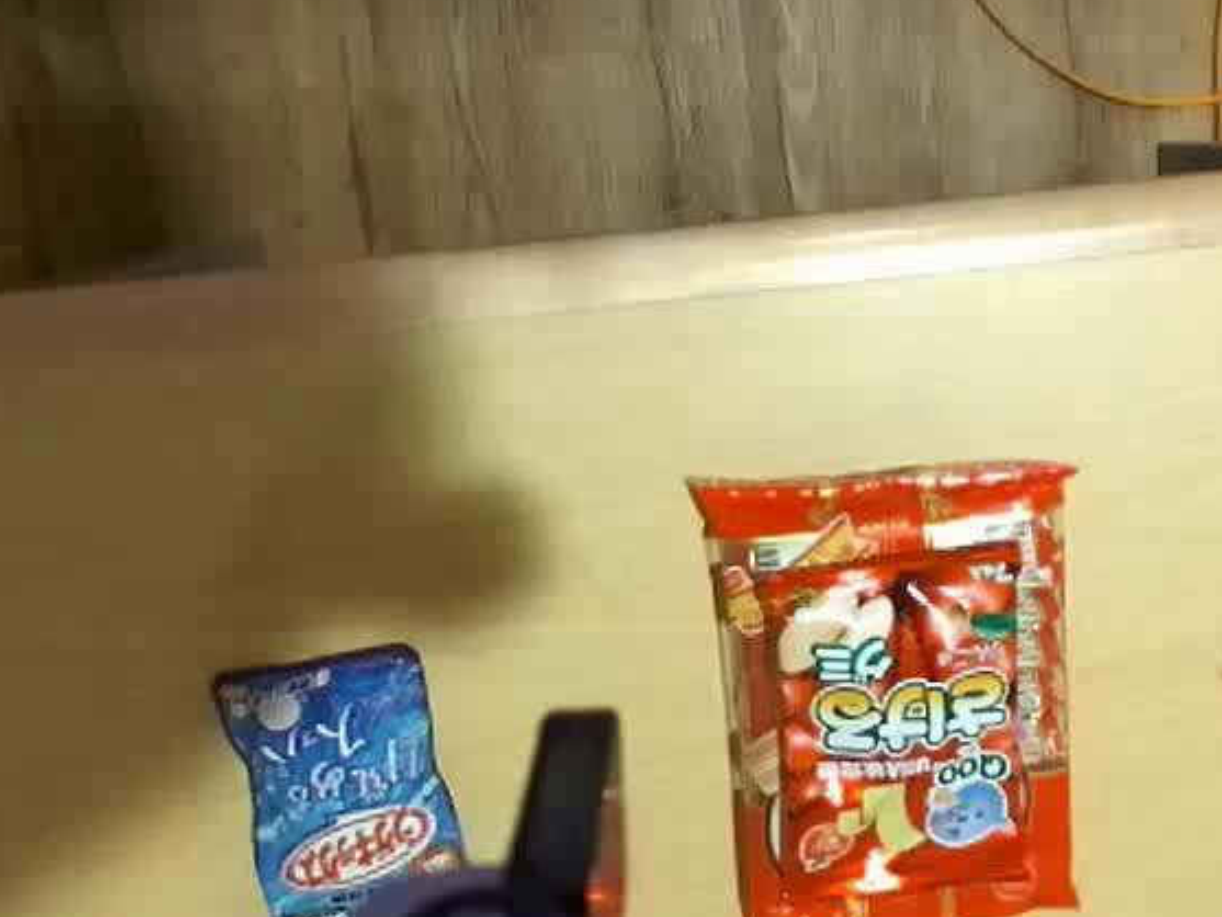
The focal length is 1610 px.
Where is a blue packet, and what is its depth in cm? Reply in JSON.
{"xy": [343, 797], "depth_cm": 65.6}
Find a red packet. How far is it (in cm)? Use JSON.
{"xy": [904, 727], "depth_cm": 65.0}
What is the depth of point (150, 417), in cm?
61.1
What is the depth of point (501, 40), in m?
1.318
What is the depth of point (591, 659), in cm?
65.2
